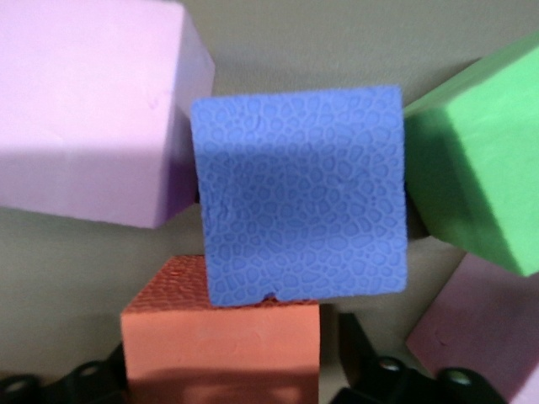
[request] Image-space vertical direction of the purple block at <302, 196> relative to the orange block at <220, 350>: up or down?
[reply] Up.
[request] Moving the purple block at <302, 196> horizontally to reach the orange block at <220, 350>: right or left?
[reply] Left.
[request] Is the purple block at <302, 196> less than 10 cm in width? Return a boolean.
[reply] True
